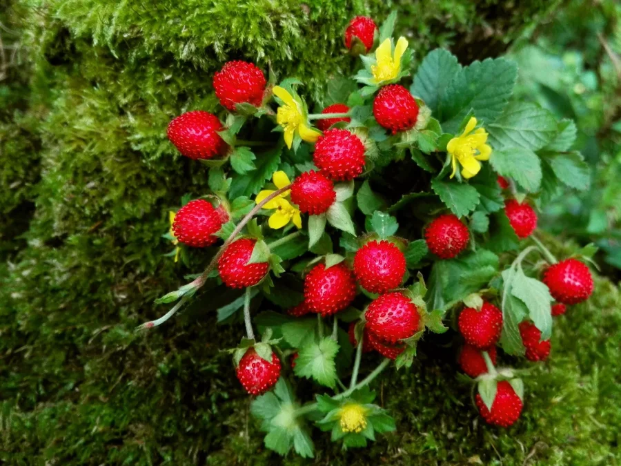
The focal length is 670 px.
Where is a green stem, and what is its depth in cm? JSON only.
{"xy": [357, 363], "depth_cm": 15.7}
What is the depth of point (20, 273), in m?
0.187
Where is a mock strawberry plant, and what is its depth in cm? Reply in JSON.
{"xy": [375, 231], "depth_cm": 15.1}
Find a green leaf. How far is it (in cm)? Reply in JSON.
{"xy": [478, 92], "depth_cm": 16.6}
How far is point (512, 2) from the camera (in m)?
0.208
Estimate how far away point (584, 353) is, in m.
0.192
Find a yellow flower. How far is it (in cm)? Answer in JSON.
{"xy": [293, 119], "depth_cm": 15.2}
